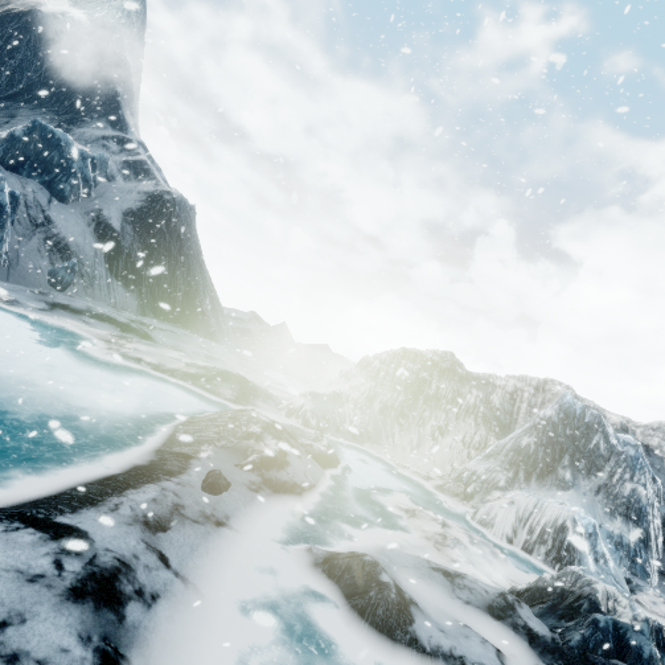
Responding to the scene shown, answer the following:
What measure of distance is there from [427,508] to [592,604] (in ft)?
18.7

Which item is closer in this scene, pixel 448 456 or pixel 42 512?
pixel 42 512

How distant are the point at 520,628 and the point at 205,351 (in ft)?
75.8

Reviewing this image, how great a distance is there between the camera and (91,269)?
1099 inches

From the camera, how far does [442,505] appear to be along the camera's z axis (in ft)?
41.5

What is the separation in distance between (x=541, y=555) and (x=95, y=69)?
184 feet

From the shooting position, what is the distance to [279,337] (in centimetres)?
4688

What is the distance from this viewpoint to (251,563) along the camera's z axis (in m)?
5.90

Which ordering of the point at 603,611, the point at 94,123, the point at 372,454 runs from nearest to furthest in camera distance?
the point at 603,611
the point at 372,454
the point at 94,123

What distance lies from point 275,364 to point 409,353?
16.5 meters

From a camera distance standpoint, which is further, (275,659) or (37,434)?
(37,434)

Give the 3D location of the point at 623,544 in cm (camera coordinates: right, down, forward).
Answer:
(897, 654, 1238)

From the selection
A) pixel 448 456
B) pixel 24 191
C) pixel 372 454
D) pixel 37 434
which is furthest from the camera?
pixel 24 191

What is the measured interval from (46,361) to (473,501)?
13.7 meters

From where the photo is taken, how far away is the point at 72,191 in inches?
1206

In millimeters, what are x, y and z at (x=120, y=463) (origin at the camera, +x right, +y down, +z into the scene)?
(-3572, 2248, 7344)

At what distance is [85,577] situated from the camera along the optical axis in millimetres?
4007

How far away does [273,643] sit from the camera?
15.4 feet

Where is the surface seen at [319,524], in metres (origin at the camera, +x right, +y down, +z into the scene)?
(-0.23, 3.74, 8.13)

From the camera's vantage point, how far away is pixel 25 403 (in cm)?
902

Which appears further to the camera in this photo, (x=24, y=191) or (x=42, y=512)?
(x=24, y=191)

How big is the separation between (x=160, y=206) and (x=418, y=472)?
99.2 feet

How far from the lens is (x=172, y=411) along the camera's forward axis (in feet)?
40.2
